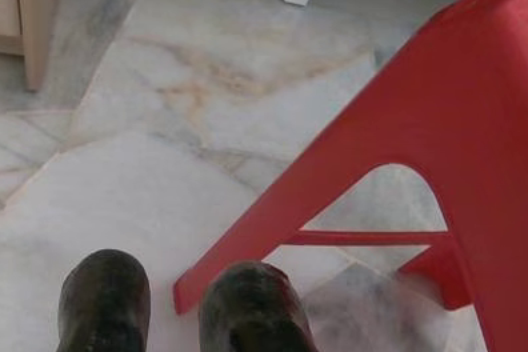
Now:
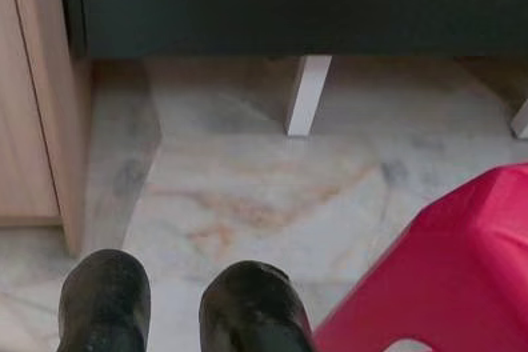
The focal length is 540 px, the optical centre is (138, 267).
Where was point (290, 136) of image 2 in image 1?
[286, 3]
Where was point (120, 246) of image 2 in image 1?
[84, 90]
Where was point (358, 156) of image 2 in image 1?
[352, 38]
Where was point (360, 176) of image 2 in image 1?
[351, 59]
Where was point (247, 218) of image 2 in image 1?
[225, 82]
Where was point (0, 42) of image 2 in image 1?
out of view
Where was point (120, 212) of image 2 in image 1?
[89, 53]
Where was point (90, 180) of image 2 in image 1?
[60, 13]
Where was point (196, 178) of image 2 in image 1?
[178, 30]
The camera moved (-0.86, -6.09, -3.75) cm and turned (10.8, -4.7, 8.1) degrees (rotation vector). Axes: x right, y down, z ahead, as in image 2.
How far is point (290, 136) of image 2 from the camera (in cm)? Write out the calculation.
Match in image 1: (286, 3)
Lens distortion: small
With the camera's turn undone = (286, 3) rotated by (-10.8, 4.7, -8.1) degrees = (292, 95)
Shift in y = 95 − 136 = -41 px
Pixels from centre = 95 − 267 = -172 px
Depth = (focal length × move down − pixels from centre × move ahead) / shift = (540 × (-6.09) − (-172) × (-3.75)) / (-41) = (-3288.6 − 645) / (-41) = -3933.6 / (-41) = 95.9 cm
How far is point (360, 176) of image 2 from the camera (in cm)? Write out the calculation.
Match in image 1: (351, 59)
Lens distortion: small
With the camera's turn undone = (351, 59) rotated by (-10.8, 4.7, -8.1) degrees = (366, 134)
Shift in y = 134 − 176 = -42 px
Pixels from centre = 134 − 267 = -133 px
Depth = (focal length × move down − pixels from centre × move ahead) / shift = (540 × (-6.09) − (-133) × (-3.75)) / (-42) = (-3288.6 − 498.75) / (-42) = -3787.35 / (-42) = 90.2 cm
